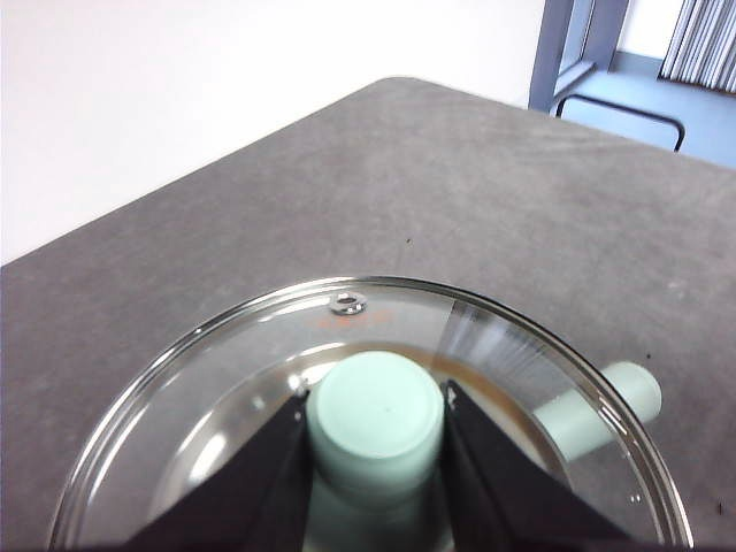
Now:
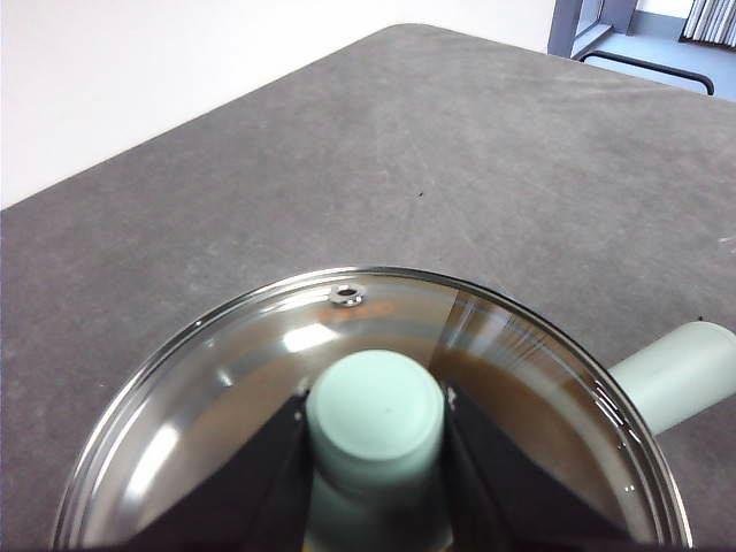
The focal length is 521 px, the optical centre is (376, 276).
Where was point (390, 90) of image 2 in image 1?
[381, 141]
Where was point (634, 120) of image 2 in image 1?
[599, 173]
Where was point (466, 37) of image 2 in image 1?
[451, 91]
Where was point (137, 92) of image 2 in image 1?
[154, 145]
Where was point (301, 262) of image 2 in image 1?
hidden
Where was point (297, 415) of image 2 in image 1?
on the gripper
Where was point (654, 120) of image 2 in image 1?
[617, 173]
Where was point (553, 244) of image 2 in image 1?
[524, 287]
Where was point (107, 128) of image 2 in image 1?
[126, 177]
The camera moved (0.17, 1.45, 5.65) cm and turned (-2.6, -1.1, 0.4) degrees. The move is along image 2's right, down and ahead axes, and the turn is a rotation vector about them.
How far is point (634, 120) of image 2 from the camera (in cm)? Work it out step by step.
Same point in image 1: (599, 173)
Lens distortion: small
Without the rotation = (599, 173) rotated by (2.6, 1.1, -0.4) degrees = (612, 146)
Shift in y = 146 − 120 = 26 px
Pixels from centre = 146 − 276 = -130 px
Depth = (focal length × move down − pixels from centre × move ahead) / shift = (521 × 1.45 − (-130) × 5.65) / 26 = (755.45 − (-734.5)) / 26 = 1489.95 / 26 = 57.3 cm
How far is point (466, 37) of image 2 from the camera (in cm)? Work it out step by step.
Same point in image 1: (451, 91)
Lens distortion: small
Without the rotation = (451, 91) rotated by (2.6, 1.1, -0.4) degrees = (461, 63)
Shift in y = 63 − 37 = 26 px
Pixels from centre = 63 − 276 = -213 px
Depth = (focal length × move down − pixels from centre × move ahead) / shift = (521 × 1.45 − (-213) × 5.65) / 26 = (755.45 − (-1203.45)) / 26 = 1958.9 / 26 = 75.3 cm
